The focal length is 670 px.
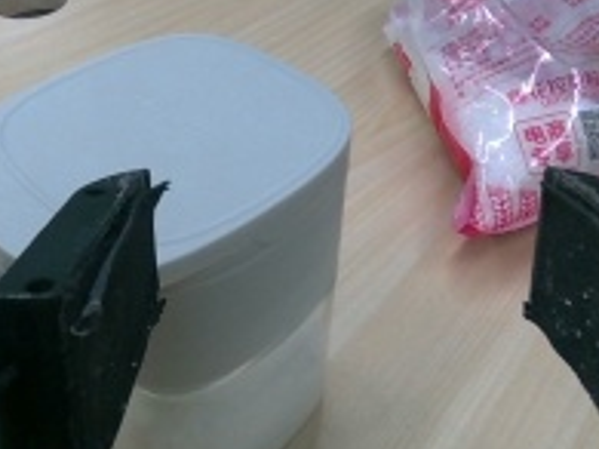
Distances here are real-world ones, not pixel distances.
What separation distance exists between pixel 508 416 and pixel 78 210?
0.189 m

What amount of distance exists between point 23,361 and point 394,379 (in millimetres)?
186

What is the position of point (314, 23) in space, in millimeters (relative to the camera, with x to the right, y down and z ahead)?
(10, -133, 432)

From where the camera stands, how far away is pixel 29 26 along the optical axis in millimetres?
417

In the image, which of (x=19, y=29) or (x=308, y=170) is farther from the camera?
(x=19, y=29)

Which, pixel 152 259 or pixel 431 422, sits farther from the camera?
pixel 431 422

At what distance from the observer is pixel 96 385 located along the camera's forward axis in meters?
0.076

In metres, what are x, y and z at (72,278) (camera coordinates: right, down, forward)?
(-0.025, 0.006, 0.073)

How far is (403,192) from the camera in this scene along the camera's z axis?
1.031 feet

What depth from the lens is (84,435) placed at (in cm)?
7.4

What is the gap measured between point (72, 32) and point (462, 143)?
0.261m

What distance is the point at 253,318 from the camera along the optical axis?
0.155m

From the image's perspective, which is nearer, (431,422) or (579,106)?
(431,422)

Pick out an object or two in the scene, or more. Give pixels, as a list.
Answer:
- container (167,244)

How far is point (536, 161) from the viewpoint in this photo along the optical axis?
275 millimetres

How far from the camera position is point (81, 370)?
2.84 inches

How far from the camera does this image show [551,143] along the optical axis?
27.6 cm
